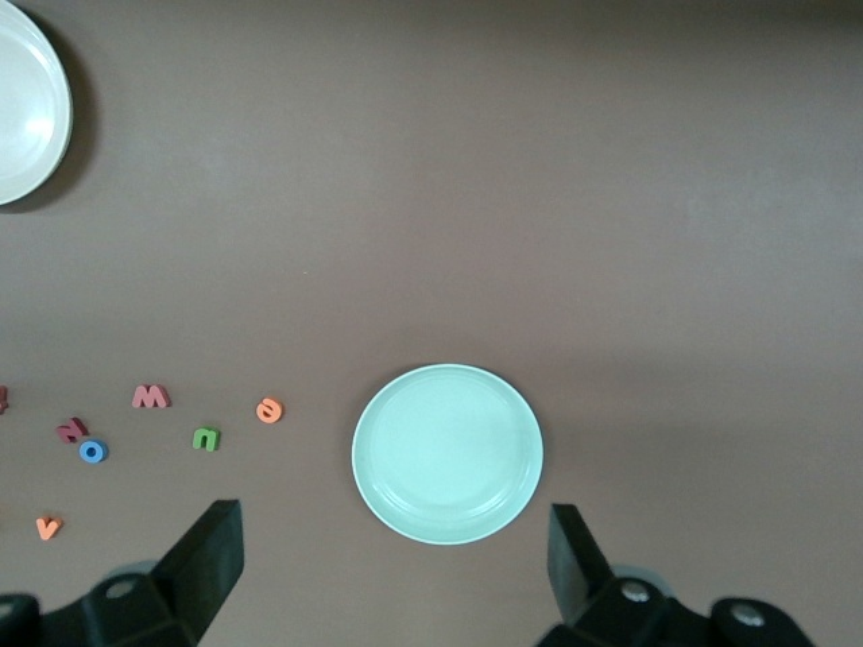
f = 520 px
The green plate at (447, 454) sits 40.7 cm from the gripper's fingertips.
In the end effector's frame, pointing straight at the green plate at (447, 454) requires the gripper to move down.
